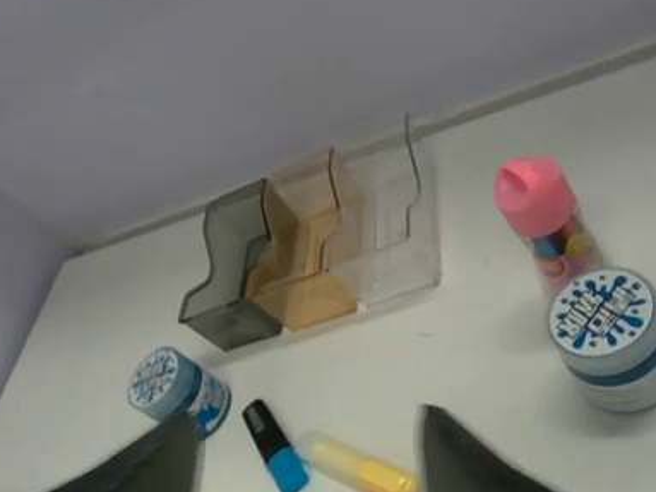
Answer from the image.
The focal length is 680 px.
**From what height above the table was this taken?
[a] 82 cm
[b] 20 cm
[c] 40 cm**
[c]

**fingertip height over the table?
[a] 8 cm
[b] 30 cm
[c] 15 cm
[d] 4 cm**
[b]

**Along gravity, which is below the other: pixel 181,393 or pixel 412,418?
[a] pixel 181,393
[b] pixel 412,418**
[b]

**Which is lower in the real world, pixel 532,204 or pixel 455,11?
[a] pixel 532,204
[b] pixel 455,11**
[b]

